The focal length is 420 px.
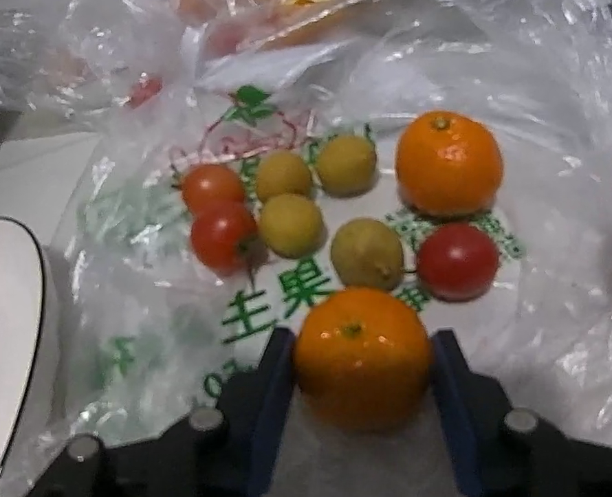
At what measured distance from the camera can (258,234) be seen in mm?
164

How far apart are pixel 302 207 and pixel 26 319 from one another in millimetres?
133

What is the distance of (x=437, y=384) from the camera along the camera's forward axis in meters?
0.101

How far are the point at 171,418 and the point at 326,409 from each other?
59 mm

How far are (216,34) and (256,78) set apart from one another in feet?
0.101

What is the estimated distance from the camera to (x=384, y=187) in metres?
0.191

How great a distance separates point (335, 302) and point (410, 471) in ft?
0.181

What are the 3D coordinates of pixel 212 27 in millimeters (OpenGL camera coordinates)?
(-48, 106, -180)

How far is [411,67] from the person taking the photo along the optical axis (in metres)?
0.194

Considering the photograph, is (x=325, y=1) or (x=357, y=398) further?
(x=325, y=1)

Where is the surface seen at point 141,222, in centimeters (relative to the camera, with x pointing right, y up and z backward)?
(-7.7, 1.2, -18.7)

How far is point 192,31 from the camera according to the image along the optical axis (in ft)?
0.601

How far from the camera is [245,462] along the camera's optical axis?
0.236ft

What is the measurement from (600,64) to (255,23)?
0.167m

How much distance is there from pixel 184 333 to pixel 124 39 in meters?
0.206

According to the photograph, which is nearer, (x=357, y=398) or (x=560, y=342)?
(x=357, y=398)

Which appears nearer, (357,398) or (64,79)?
(357,398)

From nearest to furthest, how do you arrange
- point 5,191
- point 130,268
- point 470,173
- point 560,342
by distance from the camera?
point 560,342
point 470,173
point 130,268
point 5,191

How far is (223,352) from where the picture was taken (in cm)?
14.6

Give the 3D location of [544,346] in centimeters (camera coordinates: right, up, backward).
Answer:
(8.1, -3.4, -12.5)

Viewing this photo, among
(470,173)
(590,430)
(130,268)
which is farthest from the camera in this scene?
(130,268)

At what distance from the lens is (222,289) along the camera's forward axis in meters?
0.164

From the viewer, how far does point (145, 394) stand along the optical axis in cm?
13.8
